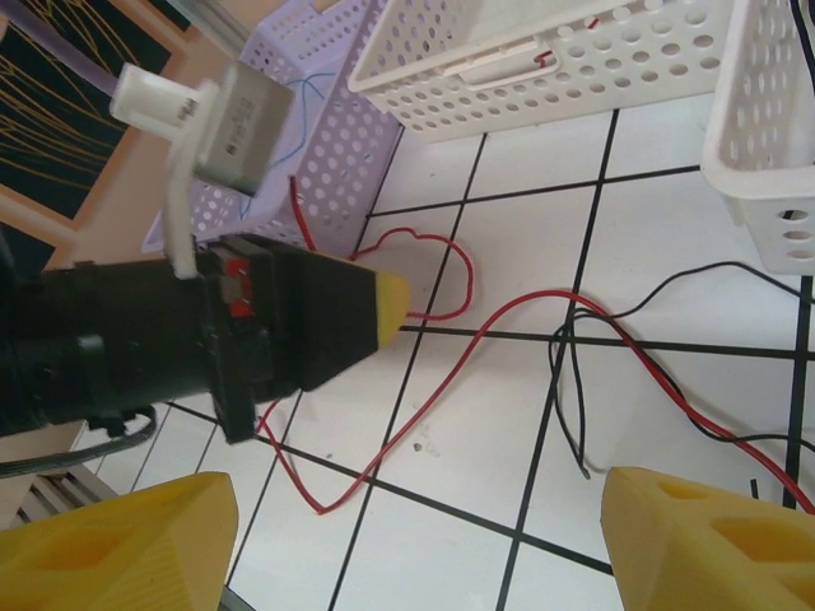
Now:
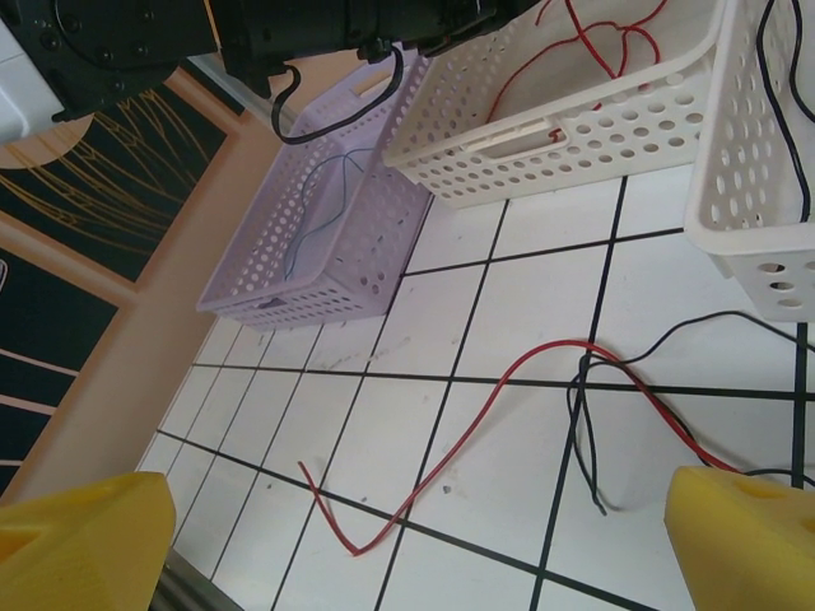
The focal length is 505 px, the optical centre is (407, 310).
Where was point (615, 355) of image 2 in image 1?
[603, 308]
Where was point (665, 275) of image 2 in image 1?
[658, 221]
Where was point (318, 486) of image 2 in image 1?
[280, 441]
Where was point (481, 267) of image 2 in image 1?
[456, 209]
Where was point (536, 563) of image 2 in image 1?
[513, 525]
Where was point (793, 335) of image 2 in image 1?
[797, 289]
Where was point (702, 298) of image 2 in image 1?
[698, 247]
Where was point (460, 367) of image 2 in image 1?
[432, 317]
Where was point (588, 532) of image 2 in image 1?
[569, 495]
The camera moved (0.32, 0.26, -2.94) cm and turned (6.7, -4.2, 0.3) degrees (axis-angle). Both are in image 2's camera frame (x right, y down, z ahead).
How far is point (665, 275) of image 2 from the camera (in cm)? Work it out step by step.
In image 1: (658, 221)
Lens distortion: small
Corrected for the turn = (658, 221) rotated by (-6.7, 4.2, -0.3) degrees = (702, 277)
Shift in x = 702 - 665 = 37 px
Pixels from centre = 702 - 407 = 295 px
Depth = (focal length * move right - pixels from centre * move ahead) / shift = (505 * 0.32 - 295 * (-2.94)) / 37 = (161.6 - (-867.3)) / 37 = 1028.9 / 37 = 27.8 cm
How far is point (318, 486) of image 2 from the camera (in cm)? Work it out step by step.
In image 1: (280, 441)
Lens distortion: small
Corrected for the turn = (280, 441) rotated by (-6.7, 4.2, -0.3) degrees = (316, 504)
Shift in y = 504 - 486 = 18 px
Pixels from centre = 504 - 310 = 194 px
Depth = (focal length * move down - pixels from centre * move ahead) / shift = (505 * 0.26 - 194 * (-2.94)) / 18 = (131.3 - (-570.36)) / 18 = 701.66 / 18 = 39.0 cm
